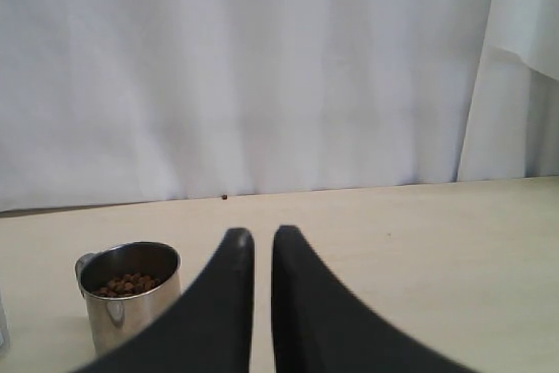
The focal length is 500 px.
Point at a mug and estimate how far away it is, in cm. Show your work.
Position in the image: (117, 318)
Opposite edges: (86, 306), (179, 281)
Size in pixels = √((179 − 86)² + (306 − 281)²) = 96 px
Real size ≈ 7.5 cm
Depth = focal length × real size / size in pixels = 500 × 7.5 / 96 = 39.1 cm
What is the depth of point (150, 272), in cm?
45.6
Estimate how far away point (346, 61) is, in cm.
67.9
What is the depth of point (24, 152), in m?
0.680
